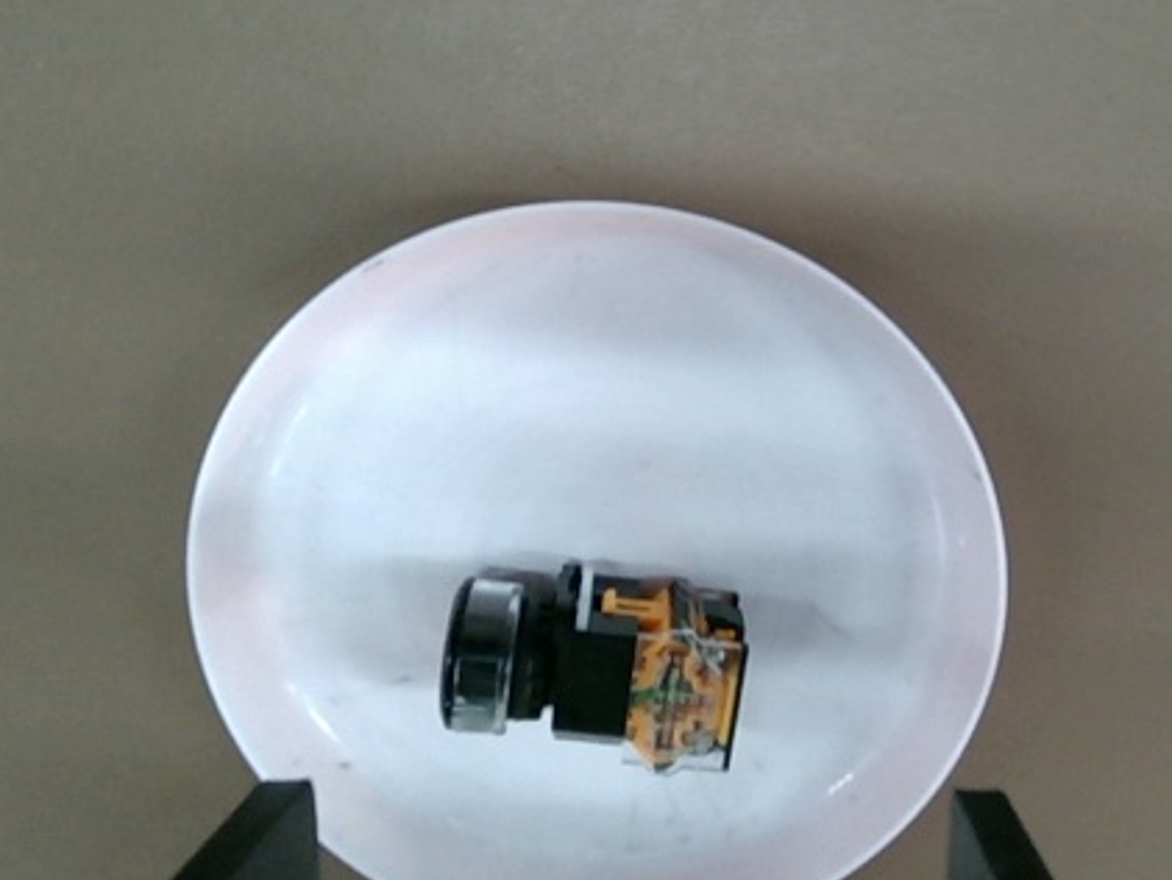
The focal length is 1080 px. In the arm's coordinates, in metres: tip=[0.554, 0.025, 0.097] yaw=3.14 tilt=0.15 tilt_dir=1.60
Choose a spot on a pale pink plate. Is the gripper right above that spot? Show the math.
Pale pink plate: at (597, 363)
Going straight down, the gripper lands at: (662, 558)
Gap right in the image ≈ -0.014 m
Gap up in the image ≈ 0.049 m
Image right, in the arm's axes = (cos(yaw), sin(yaw)) = (cos(3.14), sin(3.14)) = (-1.000, 0.002)
Image up, in the arm's axes = (-sin(yaw), cos(yaw)) = (-0.002, -1.000)
Move = gap right * image right + gap up * image up = -0.014 * (-1.000, 0.002) + 0.049 * (-0.002, -1.000) = (0.014, -0.049) m
New position = tip + move = (0.554, 0.025) + (0.014, -0.049) = (0.568, -0.024) m
Length of the move = sqrt(0.014^2 + (-0.049)^2) = 0.051 m
Lined up (within 0.02 m)? 0.051 >= 0.02, so no
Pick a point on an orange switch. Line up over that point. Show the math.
Orange switch: at (613, 655)
Going straight down, the gripper lands at: (662, 558)
Gap right in the image ≈ -0.010 m
Gap up in the image ≈ -0.011 m
Image right, in the arm's axes = (cos(yaw), sin(yaw)) = (cos(3.14), sin(3.14)) = (-1.000, 0.002)
Image up, in the arm's axes = (-sin(yaw), cos(yaw)) = (-0.002, -1.000)
Move = gap right * image right + gap up * image up = -0.010 * (-1.000, 0.002) + (-0.011) * (-0.002, -1.000) = (0.010, 0.011) m
New position = tip + move = (0.554, 0.025) + (0.010, 0.011) = (0.564, 0.036) m
Length of the move = sqrt(0.010^2 + 0.011^2) = 0.015 m
Lined up before the move (within 0.02 m)? 0.015 < 0.02, so yes
